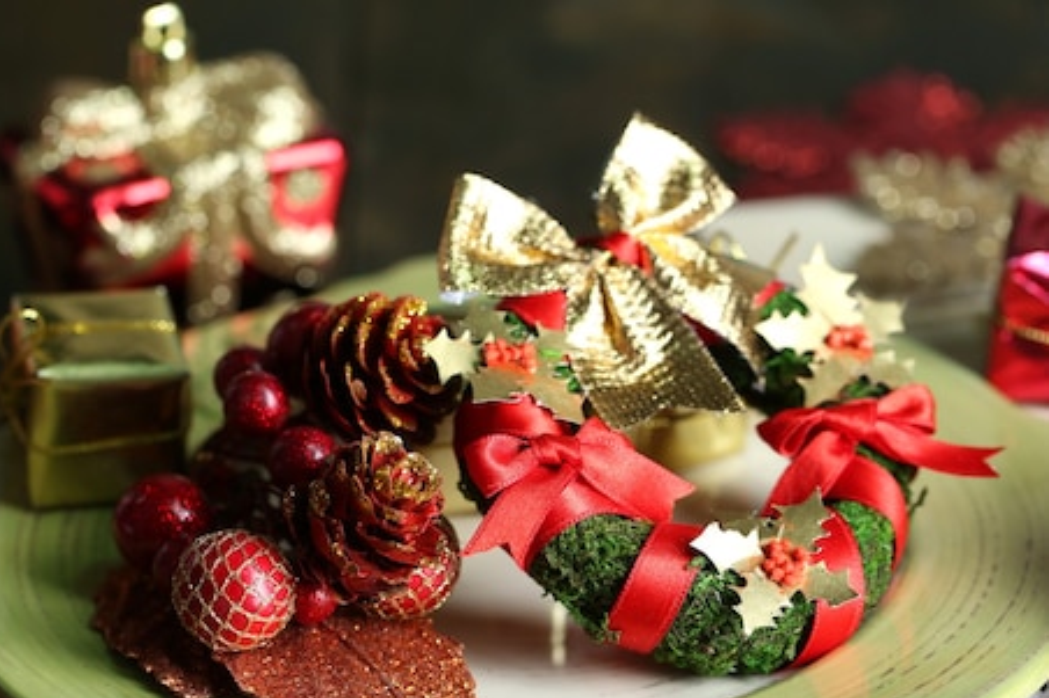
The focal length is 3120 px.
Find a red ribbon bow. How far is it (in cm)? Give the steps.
Pixel: (857, 471)
Edges: (773, 448), (996, 448)
Size in pixels = 996 - 773 = 223 px
True size ≈ 4.7 cm
Depth = focal length × true size / size in pixels = 3120 × 4.7 / 223 = 65.8 cm
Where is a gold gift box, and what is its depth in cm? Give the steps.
Pixel: (93, 393)
Edges: (91, 293), (96, 502)
Size in pixels = √((96 - 91)² + (502 - 293)²) = 209 px
True size ≈ 4.7 cm
Depth = focal length × true size / size in pixels = 3120 × 4.7 / 209 = 70.2 cm
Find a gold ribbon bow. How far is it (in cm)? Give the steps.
Pixel: (613, 291)
Edges: (465, 175), (755, 367)
Size in pixels = √((755 - 465)² + (367 - 175)²) = 348 px
True size ≈ 7.4 cm
Depth = focal length × true size / size in pixels = 3120 × 7.4 / 348 = 66.3 cm
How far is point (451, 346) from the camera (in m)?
0.642
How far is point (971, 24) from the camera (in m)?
0.993
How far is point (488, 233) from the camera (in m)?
0.665
